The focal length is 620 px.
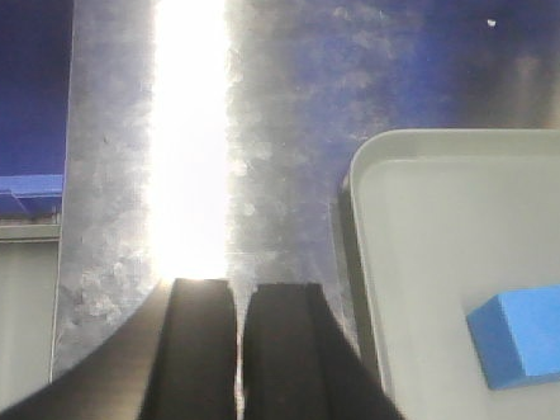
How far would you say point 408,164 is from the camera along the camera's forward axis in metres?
0.343

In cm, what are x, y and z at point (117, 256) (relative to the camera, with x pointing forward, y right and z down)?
(29.9, -7.8, 2.3)

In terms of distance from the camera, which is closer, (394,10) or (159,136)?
(159,136)

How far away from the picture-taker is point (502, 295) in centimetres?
28.0

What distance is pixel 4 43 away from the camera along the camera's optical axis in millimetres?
994

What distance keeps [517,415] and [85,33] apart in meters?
0.292

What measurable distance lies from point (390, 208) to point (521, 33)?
16.4 centimetres

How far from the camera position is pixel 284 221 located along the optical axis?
0.323 meters

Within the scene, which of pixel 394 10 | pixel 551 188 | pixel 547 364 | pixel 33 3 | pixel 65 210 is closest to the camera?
pixel 547 364

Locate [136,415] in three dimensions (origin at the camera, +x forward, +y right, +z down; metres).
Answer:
(0.074, -0.017, 0.024)

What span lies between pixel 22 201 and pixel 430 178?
0.626 m

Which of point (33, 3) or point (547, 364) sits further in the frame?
point (33, 3)

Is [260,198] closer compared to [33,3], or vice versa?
[260,198]

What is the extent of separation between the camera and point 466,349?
0.298 metres

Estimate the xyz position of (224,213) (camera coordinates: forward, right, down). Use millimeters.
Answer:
(319, -28, 2)

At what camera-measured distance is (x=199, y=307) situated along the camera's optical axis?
10.5 cm

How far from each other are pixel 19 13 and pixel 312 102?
2.810ft

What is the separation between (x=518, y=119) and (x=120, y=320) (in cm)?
25.0

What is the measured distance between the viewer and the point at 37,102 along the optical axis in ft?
3.139

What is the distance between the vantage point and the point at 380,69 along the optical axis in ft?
1.229

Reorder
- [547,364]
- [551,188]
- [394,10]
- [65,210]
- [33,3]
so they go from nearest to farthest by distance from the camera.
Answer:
[547,364] < [65,210] < [551,188] < [394,10] < [33,3]

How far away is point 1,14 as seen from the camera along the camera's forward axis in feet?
3.343

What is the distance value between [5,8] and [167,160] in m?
0.869
